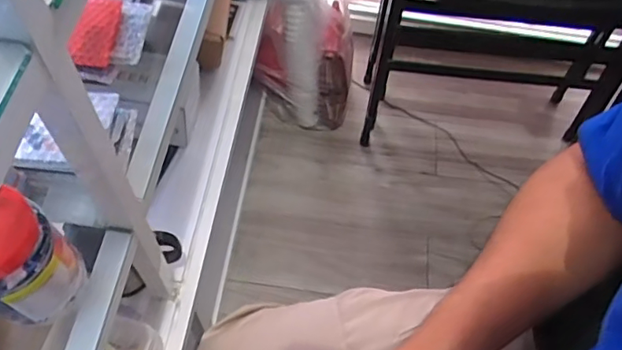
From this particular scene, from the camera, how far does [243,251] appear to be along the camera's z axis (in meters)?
1.057

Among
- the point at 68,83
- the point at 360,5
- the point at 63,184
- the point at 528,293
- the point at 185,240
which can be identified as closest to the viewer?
the point at 68,83

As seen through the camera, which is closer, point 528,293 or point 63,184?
point 528,293

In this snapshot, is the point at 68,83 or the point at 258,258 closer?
the point at 68,83

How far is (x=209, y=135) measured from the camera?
2.793ft

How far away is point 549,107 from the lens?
128.4cm

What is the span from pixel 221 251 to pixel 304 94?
0.373 metres

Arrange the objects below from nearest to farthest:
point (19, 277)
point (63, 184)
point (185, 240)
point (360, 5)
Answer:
1. point (19, 277)
2. point (63, 184)
3. point (185, 240)
4. point (360, 5)

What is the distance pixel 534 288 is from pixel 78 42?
1.590 feet

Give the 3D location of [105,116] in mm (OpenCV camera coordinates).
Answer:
(-201, -57, 509)

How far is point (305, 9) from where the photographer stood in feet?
3.221

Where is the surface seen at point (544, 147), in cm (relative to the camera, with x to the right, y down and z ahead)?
(52.6, -6.3, 120.6)

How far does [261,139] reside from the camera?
3.936 ft

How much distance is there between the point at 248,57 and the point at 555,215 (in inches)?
26.77

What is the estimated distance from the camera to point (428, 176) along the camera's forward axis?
117.4 centimetres

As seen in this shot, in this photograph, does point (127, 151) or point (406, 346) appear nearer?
point (406, 346)

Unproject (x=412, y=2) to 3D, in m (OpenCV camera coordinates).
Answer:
(0.195, -0.332, 1.025)

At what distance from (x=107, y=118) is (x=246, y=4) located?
52.4cm

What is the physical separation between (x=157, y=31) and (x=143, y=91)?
8.6cm

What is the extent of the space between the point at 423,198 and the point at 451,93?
291 millimetres

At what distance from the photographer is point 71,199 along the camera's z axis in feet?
1.652

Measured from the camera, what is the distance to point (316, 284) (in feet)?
3.446

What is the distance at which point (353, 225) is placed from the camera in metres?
1.103
